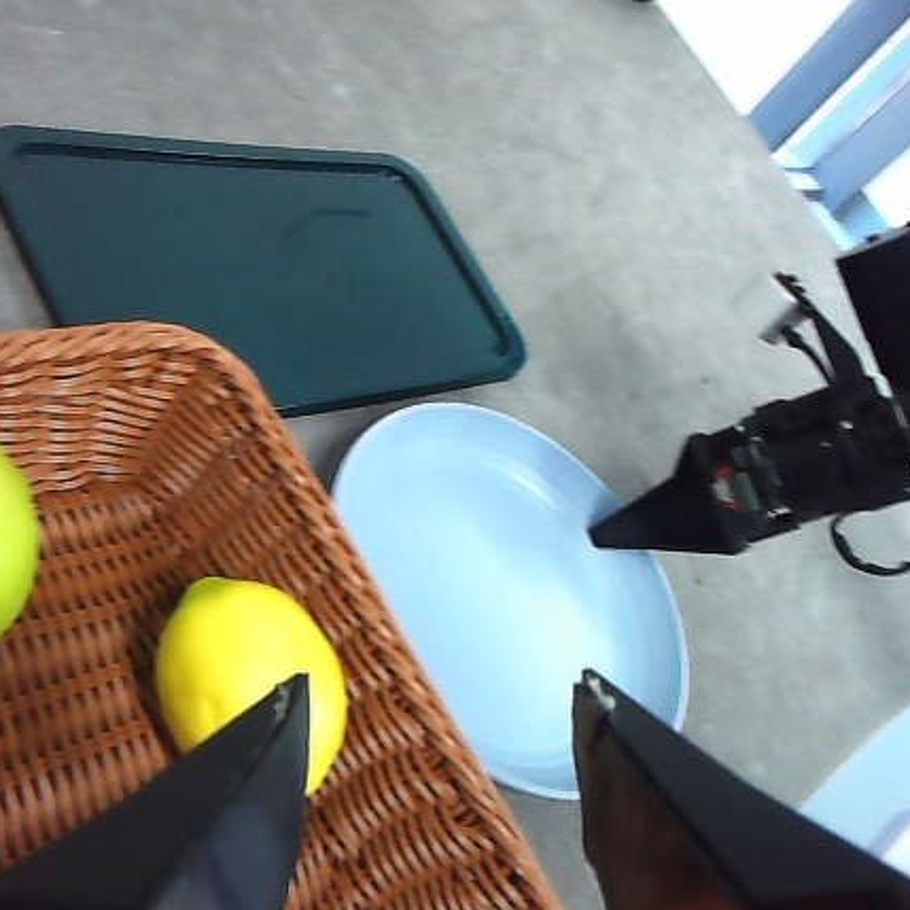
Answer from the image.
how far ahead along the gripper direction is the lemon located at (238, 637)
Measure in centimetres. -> About 16.1 centimetres, forward only.
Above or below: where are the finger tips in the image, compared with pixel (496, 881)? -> The finger tips appear above pixel (496, 881) in the image.
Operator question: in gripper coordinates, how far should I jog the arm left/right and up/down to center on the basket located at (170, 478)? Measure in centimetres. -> It's 10.7 centimetres to the left and 4.8 centimetres down in the gripper's frame.
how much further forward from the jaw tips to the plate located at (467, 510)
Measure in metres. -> Approx. 0.344 metres.
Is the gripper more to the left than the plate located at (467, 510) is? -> Yes
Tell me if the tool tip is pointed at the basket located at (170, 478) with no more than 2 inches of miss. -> No
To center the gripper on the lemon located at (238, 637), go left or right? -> My answer: left.
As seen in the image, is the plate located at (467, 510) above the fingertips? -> Yes.
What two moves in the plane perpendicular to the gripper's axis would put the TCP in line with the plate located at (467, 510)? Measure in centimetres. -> In the tool frame, pointing the fingers straight at the plate located at (467, 510) calls for a shift of 1.2 centimetres to the right and 9.9 centimetres down.
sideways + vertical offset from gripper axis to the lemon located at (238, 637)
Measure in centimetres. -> Aligning the claw with the lemon located at (238, 637) in the tool frame takes 6.6 centimetres to the left and 7.5 centimetres down.
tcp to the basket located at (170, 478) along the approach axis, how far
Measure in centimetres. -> 24.2 centimetres ahead.
